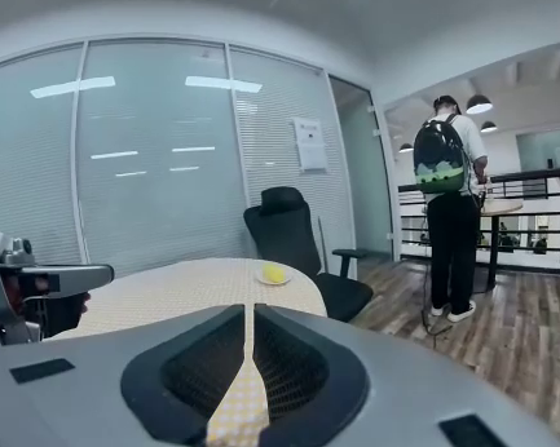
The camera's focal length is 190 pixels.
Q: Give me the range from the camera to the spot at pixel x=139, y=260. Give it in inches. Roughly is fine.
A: 39 inches
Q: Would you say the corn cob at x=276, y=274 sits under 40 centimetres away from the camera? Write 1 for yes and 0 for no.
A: 0
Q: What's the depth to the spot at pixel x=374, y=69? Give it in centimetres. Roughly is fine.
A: 221 centimetres
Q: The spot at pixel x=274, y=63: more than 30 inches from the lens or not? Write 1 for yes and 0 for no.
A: 1
